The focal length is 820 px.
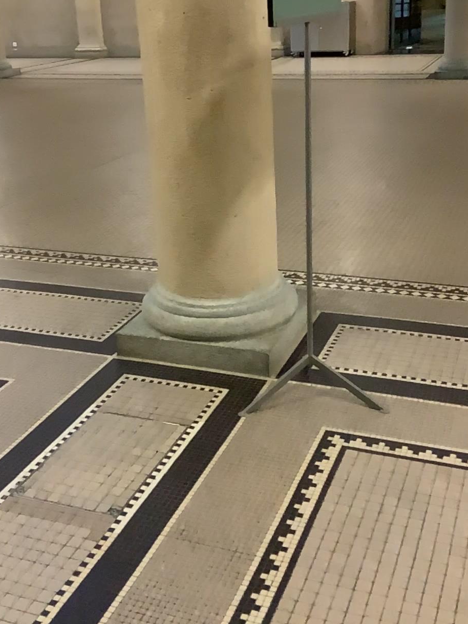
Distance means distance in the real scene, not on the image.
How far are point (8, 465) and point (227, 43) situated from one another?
176 cm

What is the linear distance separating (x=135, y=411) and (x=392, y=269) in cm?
186

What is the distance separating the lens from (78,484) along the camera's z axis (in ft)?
9.00

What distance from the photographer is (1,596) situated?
227cm

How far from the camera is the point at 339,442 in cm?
290

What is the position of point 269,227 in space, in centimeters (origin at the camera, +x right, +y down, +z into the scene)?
(16, -37, 355)

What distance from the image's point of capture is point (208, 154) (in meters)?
3.24

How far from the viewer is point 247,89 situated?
3216mm

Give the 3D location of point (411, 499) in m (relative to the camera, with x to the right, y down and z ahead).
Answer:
(0.55, 0.58, 2.58)

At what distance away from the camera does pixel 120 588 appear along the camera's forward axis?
229 centimetres

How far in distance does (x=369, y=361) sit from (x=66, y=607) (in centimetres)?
170

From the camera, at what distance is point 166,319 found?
354cm

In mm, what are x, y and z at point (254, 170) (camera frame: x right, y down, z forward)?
(85, -589, 3344)

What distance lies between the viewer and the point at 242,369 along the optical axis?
11.1 feet

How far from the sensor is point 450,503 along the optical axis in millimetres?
2549

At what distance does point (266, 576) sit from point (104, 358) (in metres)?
1.59

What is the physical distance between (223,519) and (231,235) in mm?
1272
